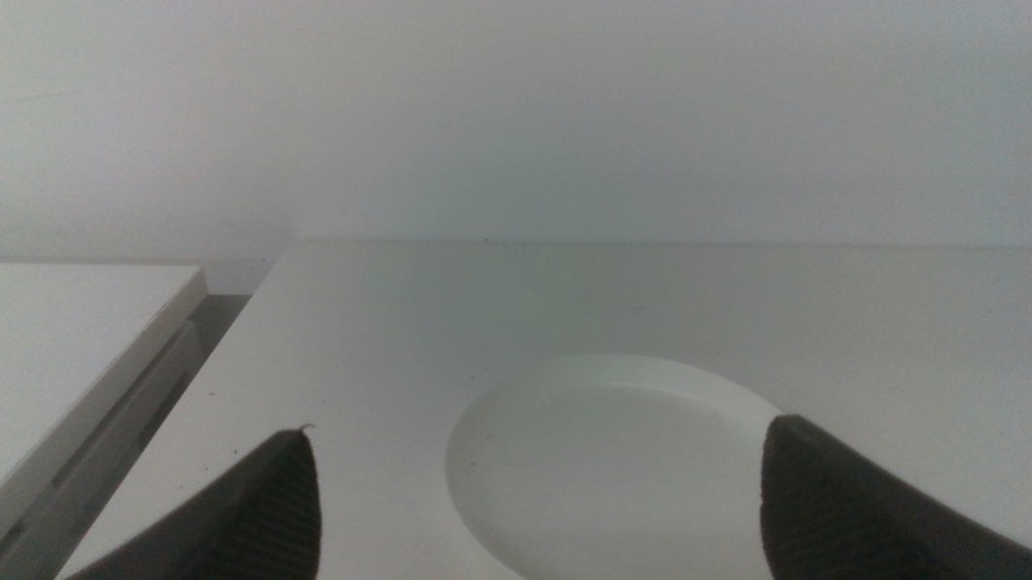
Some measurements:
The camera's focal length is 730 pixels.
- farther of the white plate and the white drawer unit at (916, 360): white drawer unit
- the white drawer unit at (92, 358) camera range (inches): 18.5
